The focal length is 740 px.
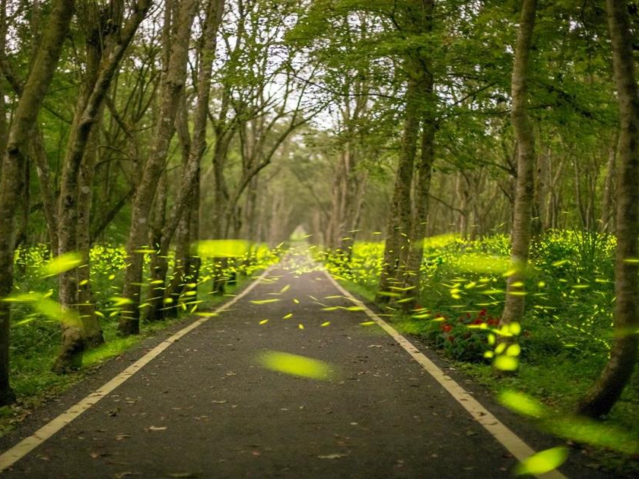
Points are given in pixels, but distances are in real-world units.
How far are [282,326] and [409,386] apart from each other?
616 cm

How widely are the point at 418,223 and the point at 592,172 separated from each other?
484 inches

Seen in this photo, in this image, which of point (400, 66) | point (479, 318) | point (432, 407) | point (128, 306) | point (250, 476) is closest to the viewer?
point (250, 476)

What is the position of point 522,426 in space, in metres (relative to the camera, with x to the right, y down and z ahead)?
(1.69, 1.55, 6.25)

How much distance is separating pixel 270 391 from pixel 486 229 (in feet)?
106

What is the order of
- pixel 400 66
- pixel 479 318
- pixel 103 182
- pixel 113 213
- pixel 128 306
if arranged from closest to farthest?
pixel 479 318 < pixel 128 306 < pixel 400 66 < pixel 113 213 < pixel 103 182

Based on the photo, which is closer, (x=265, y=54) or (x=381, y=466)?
(x=381, y=466)

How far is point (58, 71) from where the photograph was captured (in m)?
21.2

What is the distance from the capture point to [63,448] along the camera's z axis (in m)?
5.44

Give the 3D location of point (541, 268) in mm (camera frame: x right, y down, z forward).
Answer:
(4701, 606, 15990)

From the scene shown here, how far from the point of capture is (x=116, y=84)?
20.0 metres

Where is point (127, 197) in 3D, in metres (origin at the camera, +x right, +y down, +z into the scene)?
(-5.72, -1.26, 21.72)

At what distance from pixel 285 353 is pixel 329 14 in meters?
8.01

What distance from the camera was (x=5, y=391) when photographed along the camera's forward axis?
7093 millimetres

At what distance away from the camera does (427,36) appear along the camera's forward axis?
12.8 metres

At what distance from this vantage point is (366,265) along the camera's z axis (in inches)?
1271

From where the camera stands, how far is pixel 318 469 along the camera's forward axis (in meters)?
5.01

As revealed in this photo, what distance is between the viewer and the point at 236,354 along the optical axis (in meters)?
10.3

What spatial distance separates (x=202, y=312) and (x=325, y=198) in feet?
185

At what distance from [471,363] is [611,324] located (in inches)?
79.6

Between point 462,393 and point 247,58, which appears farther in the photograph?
point 247,58

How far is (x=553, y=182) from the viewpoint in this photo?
27280 mm

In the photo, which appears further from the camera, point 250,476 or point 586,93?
point 586,93
